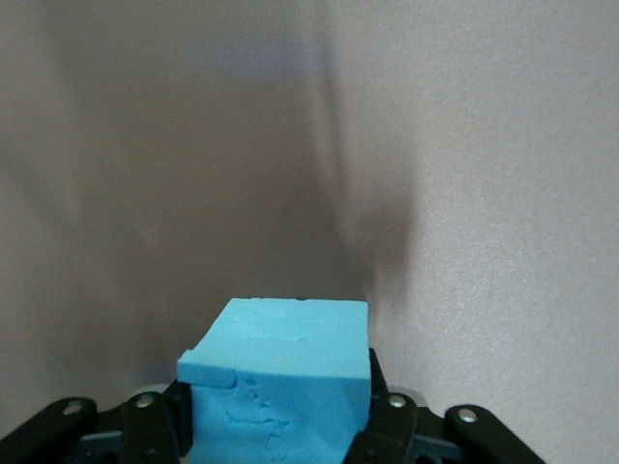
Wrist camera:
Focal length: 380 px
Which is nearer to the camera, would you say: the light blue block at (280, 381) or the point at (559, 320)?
light blue block at (280, 381)
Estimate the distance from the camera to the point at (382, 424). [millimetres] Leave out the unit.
98
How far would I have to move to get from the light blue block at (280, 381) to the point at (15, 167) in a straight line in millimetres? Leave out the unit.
154
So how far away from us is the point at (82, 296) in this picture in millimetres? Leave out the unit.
184
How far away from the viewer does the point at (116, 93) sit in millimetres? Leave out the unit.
150
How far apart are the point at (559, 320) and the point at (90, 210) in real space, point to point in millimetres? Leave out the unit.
207
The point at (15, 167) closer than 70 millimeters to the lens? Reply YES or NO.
NO
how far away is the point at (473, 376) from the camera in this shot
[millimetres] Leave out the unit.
166
